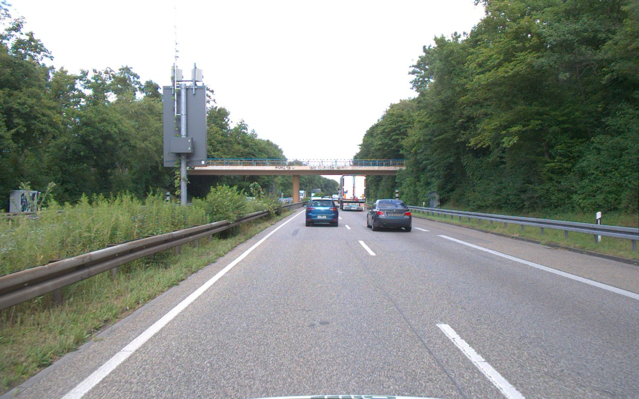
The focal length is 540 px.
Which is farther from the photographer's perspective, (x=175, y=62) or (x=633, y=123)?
(x=633, y=123)

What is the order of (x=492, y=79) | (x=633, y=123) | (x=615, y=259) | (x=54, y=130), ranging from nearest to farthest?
1. (x=615, y=259)
2. (x=633, y=123)
3. (x=492, y=79)
4. (x=54, y=130)

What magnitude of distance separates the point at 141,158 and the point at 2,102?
94.9ft

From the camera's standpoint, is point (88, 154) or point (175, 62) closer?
point (175, 62)

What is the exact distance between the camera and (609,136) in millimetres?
25762

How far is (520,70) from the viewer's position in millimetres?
24757

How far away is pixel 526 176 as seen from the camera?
30751mm

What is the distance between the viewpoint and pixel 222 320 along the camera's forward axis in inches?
264

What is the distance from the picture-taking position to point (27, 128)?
32462 mm

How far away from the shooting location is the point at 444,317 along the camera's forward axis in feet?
22.8

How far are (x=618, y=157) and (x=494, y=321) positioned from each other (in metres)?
18.5

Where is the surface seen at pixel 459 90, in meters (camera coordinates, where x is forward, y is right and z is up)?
(34.05, 8.55, 6.42)

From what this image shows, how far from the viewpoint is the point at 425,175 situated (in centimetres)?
5745

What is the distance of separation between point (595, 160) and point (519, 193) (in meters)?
7.87

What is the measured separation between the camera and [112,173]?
52.0 m

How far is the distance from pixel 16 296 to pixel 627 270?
12.0m

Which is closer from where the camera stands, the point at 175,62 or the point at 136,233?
the point at 136,233

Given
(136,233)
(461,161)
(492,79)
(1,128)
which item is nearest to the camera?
(136,233)

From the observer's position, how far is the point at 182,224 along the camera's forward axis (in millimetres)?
14696

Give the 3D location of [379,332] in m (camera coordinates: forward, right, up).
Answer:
(6.14, 0.63, -1.49)

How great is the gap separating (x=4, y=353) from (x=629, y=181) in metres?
22.1

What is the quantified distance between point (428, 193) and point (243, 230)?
99.8 ft

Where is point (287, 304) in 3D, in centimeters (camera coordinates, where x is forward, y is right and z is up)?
(775, -53, -149)
